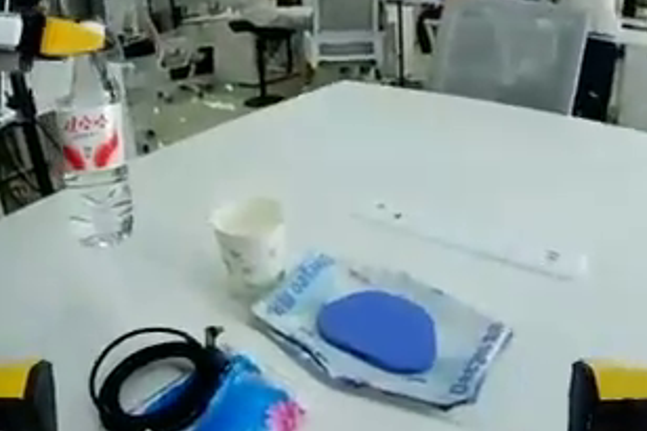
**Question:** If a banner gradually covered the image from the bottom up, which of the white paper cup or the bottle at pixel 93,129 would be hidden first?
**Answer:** the white paper cup

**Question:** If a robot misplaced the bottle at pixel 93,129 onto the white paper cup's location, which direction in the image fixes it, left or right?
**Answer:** left

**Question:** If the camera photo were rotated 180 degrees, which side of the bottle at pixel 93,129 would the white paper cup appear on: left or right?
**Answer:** left

